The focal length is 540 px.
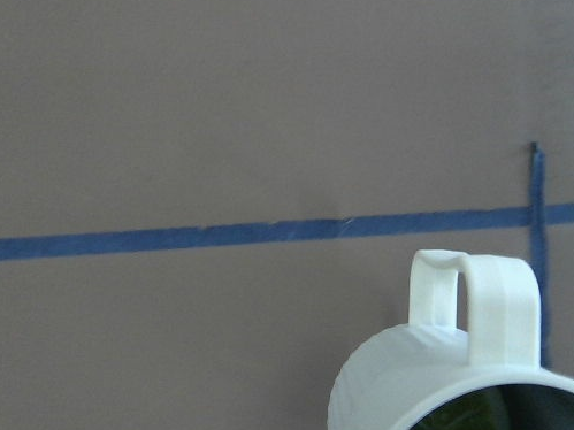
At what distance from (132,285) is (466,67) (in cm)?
19.4

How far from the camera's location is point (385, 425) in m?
0.142

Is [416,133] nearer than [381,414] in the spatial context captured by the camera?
No

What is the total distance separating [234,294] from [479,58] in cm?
16.9

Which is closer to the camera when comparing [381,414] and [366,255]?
[381,414]

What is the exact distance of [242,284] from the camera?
256mm

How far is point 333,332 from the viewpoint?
25.8cm

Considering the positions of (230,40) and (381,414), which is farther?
(230,40)

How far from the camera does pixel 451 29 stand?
0.263 metres

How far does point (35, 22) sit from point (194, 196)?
109 millimetres

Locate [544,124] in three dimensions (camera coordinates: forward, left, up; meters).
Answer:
(0.266, -0.131, 0.046)

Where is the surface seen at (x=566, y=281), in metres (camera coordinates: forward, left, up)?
(0.265, -0.141, -0.033)

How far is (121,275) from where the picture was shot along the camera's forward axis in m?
0.252

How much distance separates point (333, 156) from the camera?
259 mm

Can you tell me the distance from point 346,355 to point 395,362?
0.087 metres

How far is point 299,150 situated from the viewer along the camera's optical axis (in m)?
0.258

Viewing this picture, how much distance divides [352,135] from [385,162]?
2.1 centimetres

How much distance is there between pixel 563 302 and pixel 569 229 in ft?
0.122

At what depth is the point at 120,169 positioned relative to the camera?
0.829 feet

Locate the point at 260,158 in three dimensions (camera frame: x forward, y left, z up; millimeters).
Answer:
(257, 13, 27)

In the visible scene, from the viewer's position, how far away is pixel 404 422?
0.139 m
